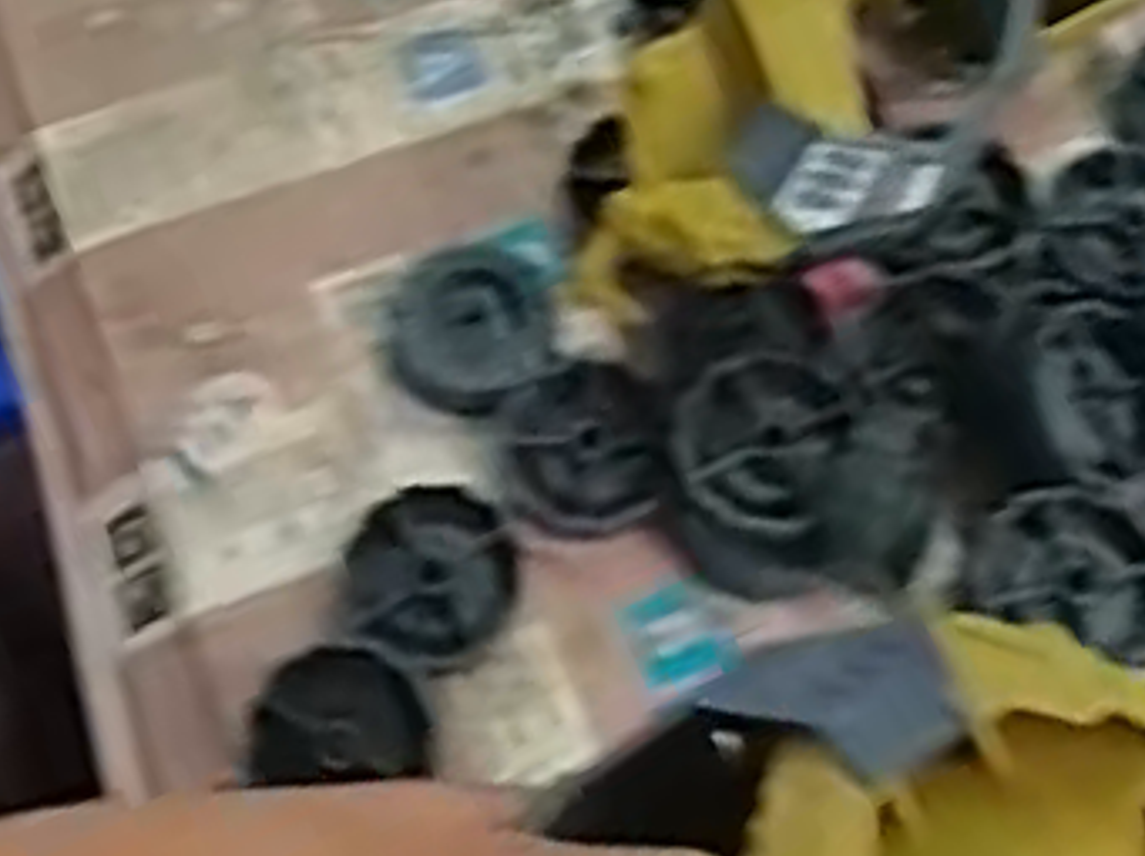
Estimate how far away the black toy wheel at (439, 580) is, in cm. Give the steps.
Edge pixels: (430, 485), (430, 676)
Actual size: about 4.0 cm
Apparent size = 676 - 485 = 191 px
Focal length: about 1870 px
Depth = focal length * actual size / apparent size = 1870 * 4.0 / 191 = 39.2 cm
